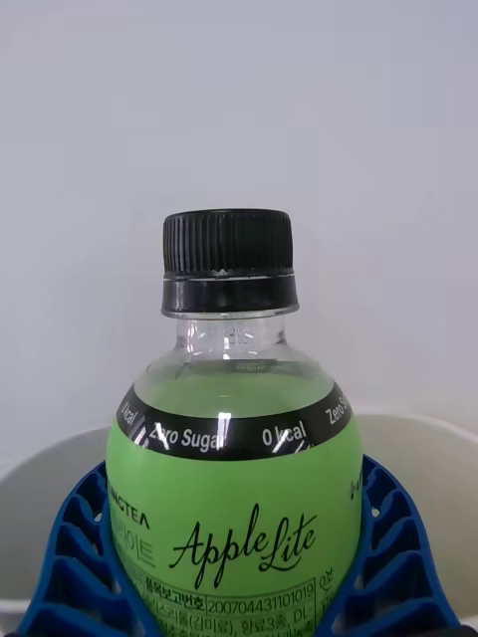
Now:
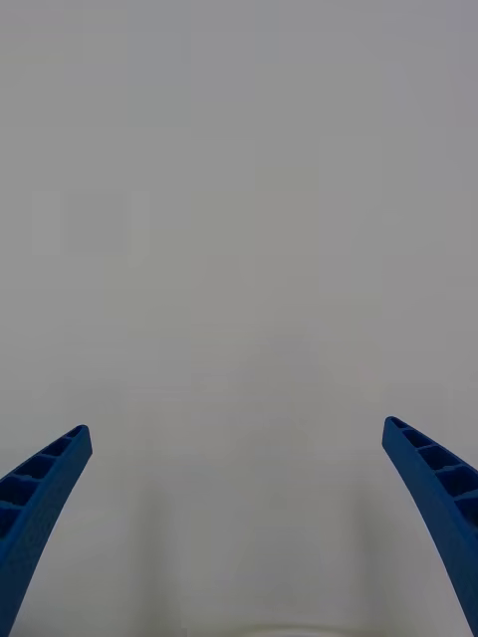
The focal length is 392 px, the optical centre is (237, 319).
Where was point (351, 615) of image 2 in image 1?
[398, 408]
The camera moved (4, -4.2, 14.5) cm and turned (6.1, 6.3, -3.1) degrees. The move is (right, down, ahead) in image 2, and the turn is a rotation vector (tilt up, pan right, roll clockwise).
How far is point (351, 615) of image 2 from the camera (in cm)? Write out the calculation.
In image 1: (398, 408)
Lens distortion: too large to triangulate
Depth by eye ≈ 22.4 cm
